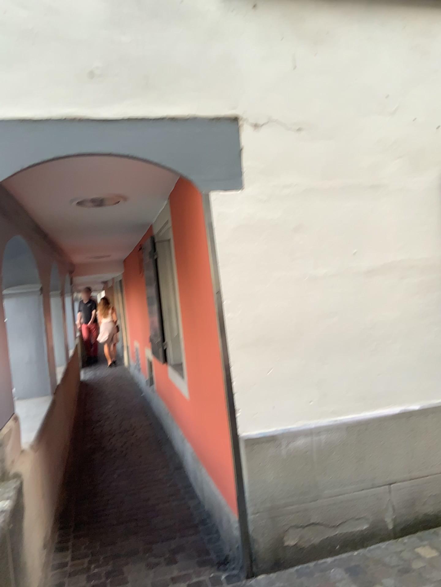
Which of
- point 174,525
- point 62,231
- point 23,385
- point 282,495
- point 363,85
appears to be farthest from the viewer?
point 62,231

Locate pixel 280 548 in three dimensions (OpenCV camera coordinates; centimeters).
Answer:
(30, 132, 253)

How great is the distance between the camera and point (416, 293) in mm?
2801

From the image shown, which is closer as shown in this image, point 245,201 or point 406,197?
point 245,201

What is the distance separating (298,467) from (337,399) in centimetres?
42

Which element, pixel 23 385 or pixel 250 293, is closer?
pixel 250 293

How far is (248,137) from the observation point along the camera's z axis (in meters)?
2.59

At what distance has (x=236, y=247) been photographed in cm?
256

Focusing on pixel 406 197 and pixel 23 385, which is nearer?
pixel 406 197

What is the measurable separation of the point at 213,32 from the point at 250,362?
1.71 metres

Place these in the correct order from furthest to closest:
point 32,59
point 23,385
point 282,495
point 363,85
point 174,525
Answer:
point 23,385 → point 174,525 → point 363,85 → point 282,495 → point 32,59

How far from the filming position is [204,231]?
2.55m

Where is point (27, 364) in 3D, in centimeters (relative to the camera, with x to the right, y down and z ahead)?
(-165, 62, 418)

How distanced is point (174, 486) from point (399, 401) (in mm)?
1914

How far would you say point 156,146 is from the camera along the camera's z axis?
2.49 metres

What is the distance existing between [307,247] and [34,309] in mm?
2722

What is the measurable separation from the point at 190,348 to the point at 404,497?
148cm

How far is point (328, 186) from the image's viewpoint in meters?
2.69

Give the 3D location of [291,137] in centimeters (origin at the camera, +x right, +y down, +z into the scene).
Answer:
(38, -83, 264)

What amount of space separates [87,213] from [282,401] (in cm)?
225

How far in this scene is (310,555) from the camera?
2.56 m

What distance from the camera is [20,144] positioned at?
2.35 metres

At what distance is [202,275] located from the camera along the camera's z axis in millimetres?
2645
